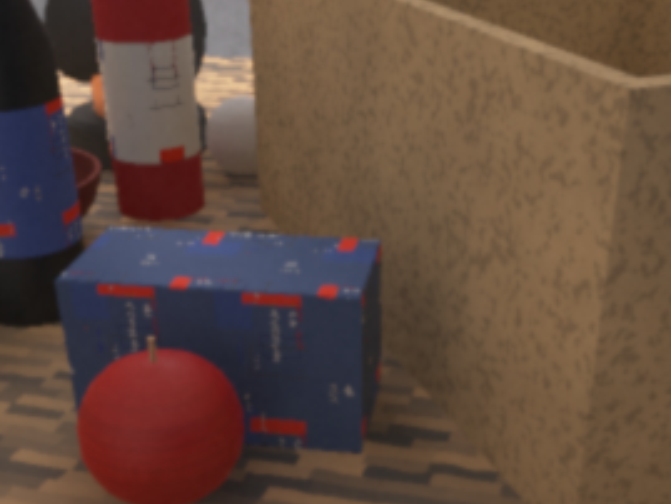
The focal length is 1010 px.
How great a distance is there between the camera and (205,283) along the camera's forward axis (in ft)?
1.36

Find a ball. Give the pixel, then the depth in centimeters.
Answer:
(233, 135), 74.5 centimeters

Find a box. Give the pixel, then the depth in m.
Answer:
(243,320), 0.412 m

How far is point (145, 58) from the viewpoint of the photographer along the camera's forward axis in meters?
0.65

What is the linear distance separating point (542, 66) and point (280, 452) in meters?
0.19

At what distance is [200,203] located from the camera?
70.8 centimetres

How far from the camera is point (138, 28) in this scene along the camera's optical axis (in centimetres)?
64.4

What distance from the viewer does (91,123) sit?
2.575 ft

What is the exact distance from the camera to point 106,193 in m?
0.74

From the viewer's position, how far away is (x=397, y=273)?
48.9cm

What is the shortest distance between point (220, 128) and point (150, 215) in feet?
0.32

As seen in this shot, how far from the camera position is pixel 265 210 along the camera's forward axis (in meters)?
0.70

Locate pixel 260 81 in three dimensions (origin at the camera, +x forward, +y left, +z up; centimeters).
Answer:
(66.3, 4.7, 10.7)

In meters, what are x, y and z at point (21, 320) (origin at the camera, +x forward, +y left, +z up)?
(0.544, 0.168, -0.037)

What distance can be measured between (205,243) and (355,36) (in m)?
0.13
